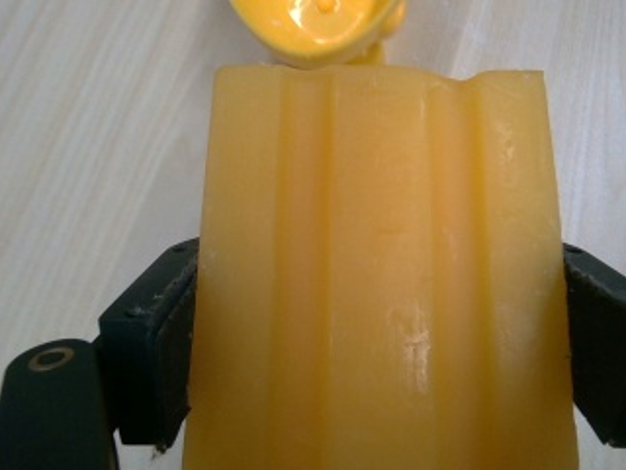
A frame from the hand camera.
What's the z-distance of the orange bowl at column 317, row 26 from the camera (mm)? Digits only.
134
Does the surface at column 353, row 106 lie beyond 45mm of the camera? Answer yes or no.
Yes
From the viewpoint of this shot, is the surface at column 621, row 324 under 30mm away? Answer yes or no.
No
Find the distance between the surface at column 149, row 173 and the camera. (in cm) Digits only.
19.7
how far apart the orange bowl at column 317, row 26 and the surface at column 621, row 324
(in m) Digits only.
0.116
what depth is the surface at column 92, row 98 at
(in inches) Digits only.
8.2
